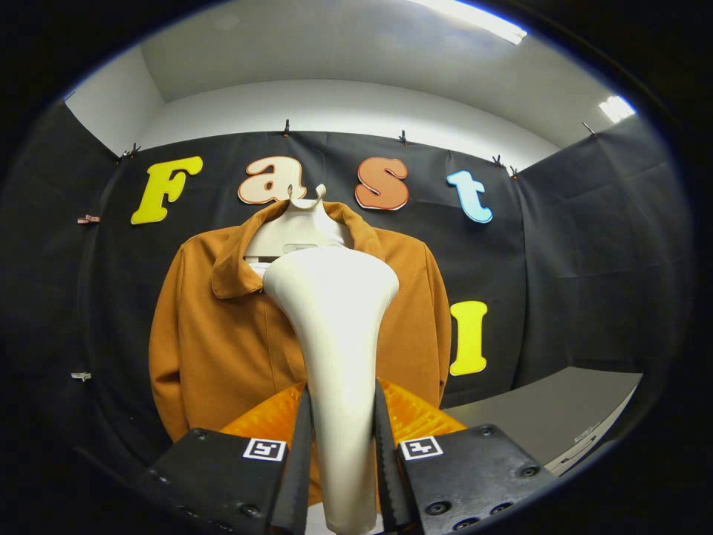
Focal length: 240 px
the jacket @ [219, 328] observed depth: 9.7 in
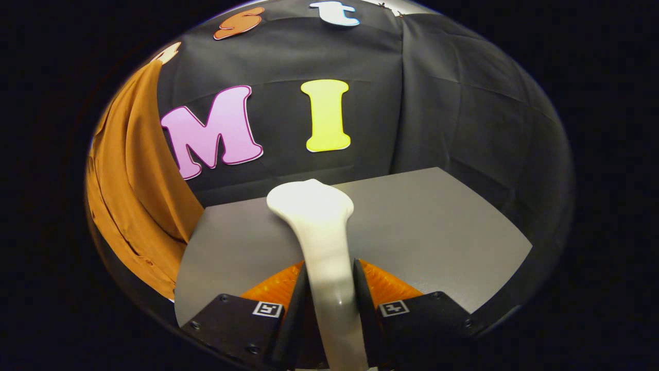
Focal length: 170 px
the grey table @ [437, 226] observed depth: 7.5 in
